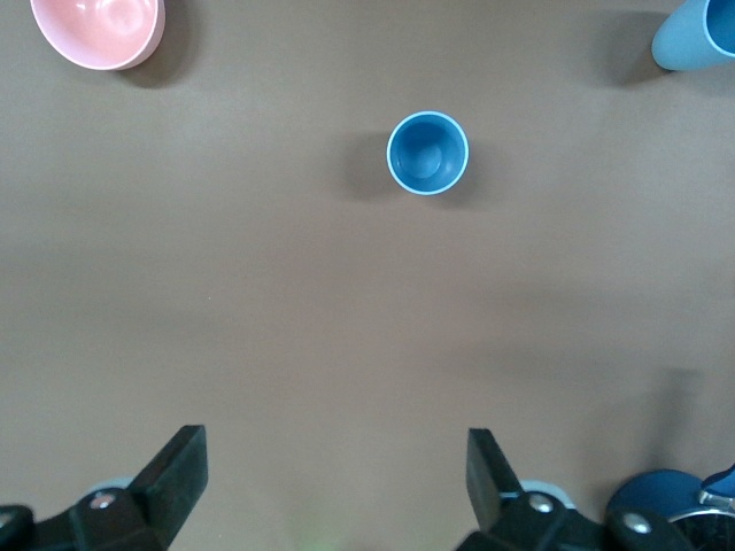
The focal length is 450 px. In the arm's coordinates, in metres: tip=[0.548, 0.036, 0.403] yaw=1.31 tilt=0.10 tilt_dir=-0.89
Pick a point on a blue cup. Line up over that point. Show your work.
Blue cup: pixel (427, 146)
Where the gripper would land: (377, 261)
Offset right in the picture ≈ 0.061 m
Offset up in the picture ≈ 0.140 m
Picture right, in the arm's axes = (cos(yaw), sin(yaw)) = (cos(1.31), sin(1.31)) = (0.258, 0.966)
Picture up, in the arm's axes = (-sin(yaw), cos(yaw)) = (-0.966, 0.258)
Move = offset right * picture right + offset up * picture up = 0.061 * (0.258, 0.966) + 0.140 * (-0.966, 0.258) = (-0.120, 0.095) m
Target = tip + move = (0.548, 0.036) + (-0.120, 0.095) = (0.428, 0.131) m
Distance to move = sqrt((-0.120)^2 + 0.095^2) = 0.153 m
Lined up already (within 0.02 m)? 0.153 >= 0.02, so no
